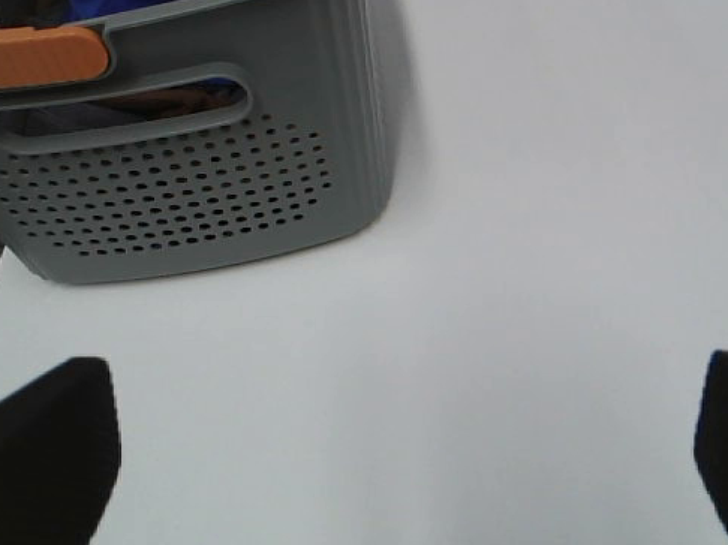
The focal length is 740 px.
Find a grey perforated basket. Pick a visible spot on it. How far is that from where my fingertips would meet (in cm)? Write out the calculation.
Where the fingertips would meet: pixel (407, 407), depth ~ 12.1 cm
Grey perforated basket: pixel (279, 171), depth ~ 39.5 cm
Ahead = object depth - fingertip depth = 39.5 - 12.1 = 27.4 cm
Right of the fingertips ~ -6.9 cm
Down from the fingertips ~ -5.4 cm
Straight-line distance = sqrt(ahead**2 + right**2 + down**2) = sqrt(27.4**2 + (-6.9)**2 + (-5.4)**2) = 28.8 cm
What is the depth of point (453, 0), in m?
0.619
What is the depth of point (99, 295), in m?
0.450
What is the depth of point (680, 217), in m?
0.452
